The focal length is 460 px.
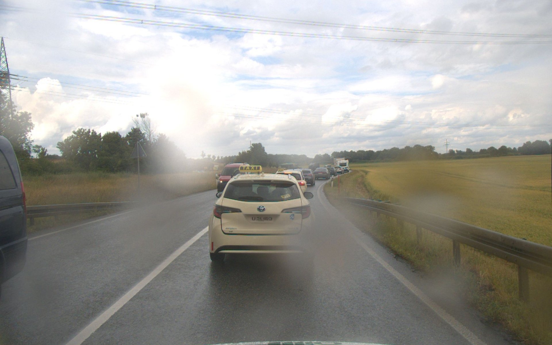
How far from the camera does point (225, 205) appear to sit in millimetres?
6945

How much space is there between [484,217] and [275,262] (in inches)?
577

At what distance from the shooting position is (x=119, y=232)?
449 inches

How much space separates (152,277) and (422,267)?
4.16 meters

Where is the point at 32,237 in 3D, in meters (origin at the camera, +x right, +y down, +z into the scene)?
(-2.84, 0.74, 5.31)

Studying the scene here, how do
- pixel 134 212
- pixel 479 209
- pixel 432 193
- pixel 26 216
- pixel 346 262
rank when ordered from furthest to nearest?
pixel 432 193 → pixel 479 209 → pixel 134 212 → pixel 346 262 → pixel 26 216

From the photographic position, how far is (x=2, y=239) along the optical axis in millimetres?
4657

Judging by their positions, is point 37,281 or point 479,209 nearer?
point 37,281

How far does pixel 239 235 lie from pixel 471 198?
85.7 ft

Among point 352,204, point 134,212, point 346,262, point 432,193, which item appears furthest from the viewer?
point 432,193

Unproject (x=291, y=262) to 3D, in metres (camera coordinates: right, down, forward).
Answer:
(0.17, 1.37, 7.18)

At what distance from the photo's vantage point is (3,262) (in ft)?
15.5

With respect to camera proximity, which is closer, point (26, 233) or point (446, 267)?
point (26, 233)

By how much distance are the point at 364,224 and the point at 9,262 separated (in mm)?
9322

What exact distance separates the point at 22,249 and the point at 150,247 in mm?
4001

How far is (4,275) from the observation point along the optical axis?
481cm

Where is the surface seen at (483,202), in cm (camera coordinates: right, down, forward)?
(1179, 180, 2699)

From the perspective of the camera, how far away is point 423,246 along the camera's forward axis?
895cm

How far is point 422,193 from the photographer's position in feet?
114

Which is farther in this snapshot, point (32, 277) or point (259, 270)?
point (259, 270)

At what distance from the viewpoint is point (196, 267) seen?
7133mm

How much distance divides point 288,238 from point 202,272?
4.56 ft

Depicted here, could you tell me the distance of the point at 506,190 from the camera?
118ft
